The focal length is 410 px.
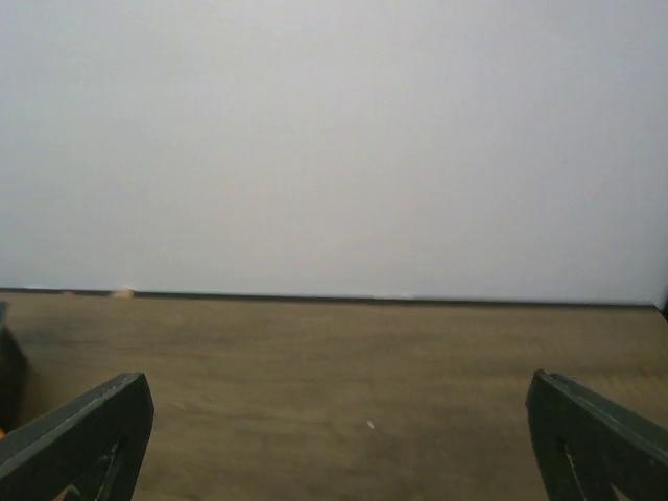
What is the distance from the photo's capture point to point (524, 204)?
1.460ft

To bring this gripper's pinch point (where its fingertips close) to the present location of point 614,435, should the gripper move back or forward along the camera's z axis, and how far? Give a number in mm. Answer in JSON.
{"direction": "back", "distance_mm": 29}

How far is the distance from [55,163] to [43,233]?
12.1cm

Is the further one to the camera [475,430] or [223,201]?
[223,201]

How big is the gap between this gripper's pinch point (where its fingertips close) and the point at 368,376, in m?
0.319

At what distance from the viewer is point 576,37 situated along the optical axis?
1.174 ft

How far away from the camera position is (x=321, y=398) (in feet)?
1.247

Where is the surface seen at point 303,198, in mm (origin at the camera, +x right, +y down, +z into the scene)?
(-34, -61, 481)

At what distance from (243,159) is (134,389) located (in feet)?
1.325

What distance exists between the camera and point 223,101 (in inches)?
17.09

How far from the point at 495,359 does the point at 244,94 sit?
0.373 meters

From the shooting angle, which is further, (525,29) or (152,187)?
(152,187)

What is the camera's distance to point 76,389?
416 mm

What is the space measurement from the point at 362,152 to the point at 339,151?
2.5 centimetres

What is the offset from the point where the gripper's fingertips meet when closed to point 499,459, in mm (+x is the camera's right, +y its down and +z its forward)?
(128, 128, 218)

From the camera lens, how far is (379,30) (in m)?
0.378

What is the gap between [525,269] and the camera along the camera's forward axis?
0.487 metres

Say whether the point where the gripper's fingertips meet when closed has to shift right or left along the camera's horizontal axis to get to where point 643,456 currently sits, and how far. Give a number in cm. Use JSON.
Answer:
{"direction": "right", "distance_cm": 4.5}

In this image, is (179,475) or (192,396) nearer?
(179,475)

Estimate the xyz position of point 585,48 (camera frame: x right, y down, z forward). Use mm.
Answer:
(227, -181, 362)

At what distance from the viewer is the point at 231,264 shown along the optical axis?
546 mm

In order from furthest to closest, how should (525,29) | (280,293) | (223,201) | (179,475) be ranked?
(280,293) → (223,201) → (525,29) → (179,475)

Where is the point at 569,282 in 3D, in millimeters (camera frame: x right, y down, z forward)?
(286, 38, 486)

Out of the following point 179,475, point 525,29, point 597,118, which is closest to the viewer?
point 179,475

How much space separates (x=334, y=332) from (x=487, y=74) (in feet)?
1.006

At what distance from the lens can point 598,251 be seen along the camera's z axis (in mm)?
460

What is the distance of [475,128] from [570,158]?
0.336 feet
